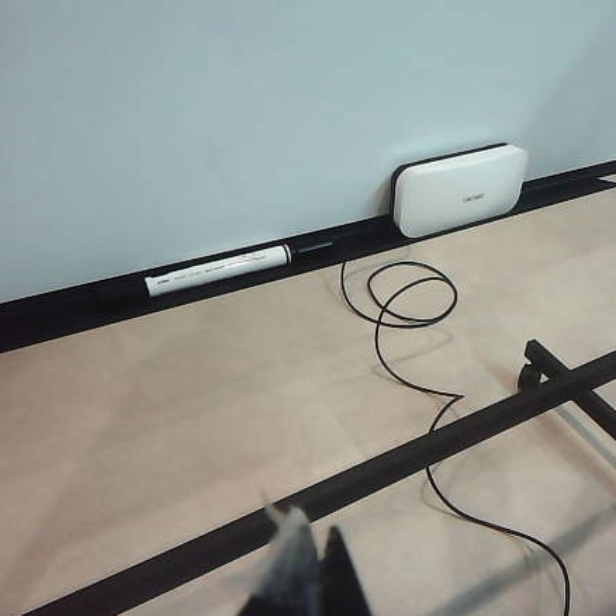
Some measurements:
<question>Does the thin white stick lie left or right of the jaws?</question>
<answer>Easy: left.</answer>
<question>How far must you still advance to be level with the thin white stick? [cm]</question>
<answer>35.5 centimeters along the approach axis.</answer>
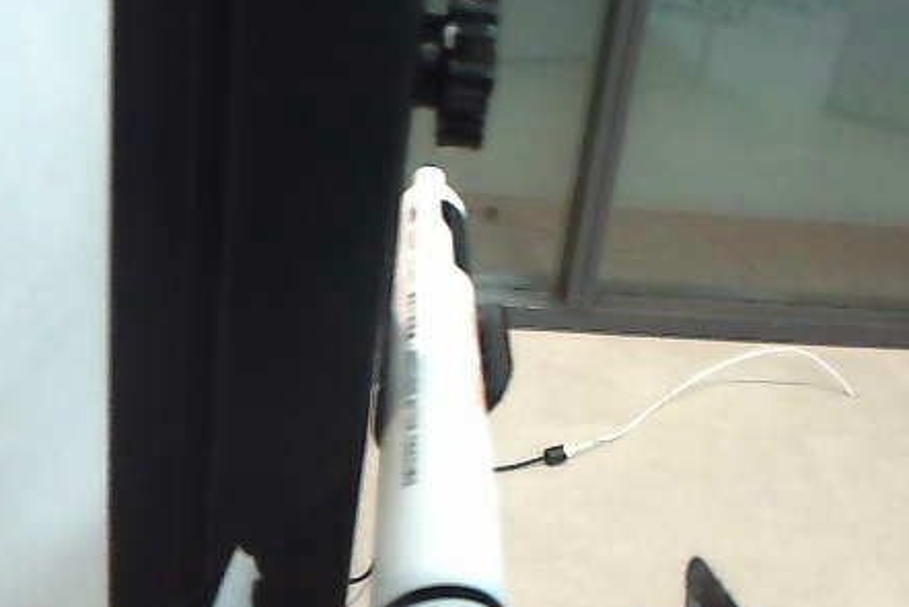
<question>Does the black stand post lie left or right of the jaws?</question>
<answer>Easy: left.</answer>
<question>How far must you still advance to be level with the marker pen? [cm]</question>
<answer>2.8 centimeters along the approach axis.</answer>
